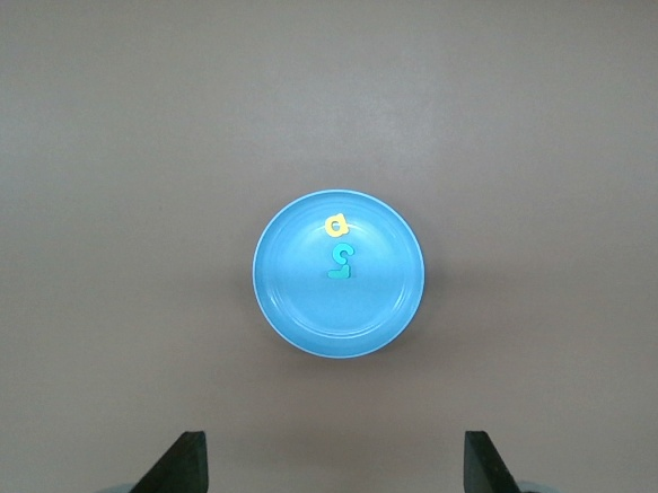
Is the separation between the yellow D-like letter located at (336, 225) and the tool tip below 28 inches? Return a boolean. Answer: true
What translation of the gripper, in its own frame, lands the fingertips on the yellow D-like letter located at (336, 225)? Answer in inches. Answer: left 0.9 inches, up 3.6 inches, forward 14.0 inches
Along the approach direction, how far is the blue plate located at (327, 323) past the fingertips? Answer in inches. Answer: about 14.4 inches
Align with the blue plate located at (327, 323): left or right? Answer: left
